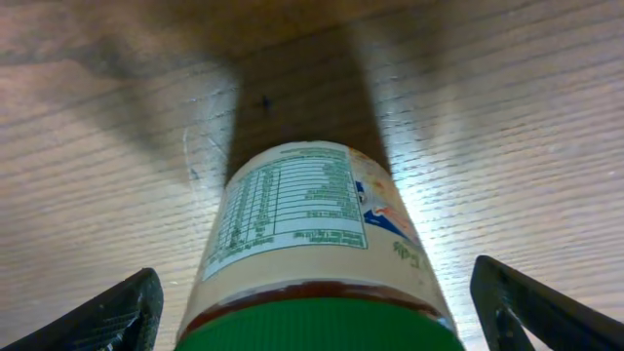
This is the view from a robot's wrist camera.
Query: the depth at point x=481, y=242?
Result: 138 mm
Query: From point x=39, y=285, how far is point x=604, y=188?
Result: 250 mm
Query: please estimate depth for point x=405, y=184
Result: 120 mm
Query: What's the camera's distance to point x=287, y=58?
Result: 94 mm
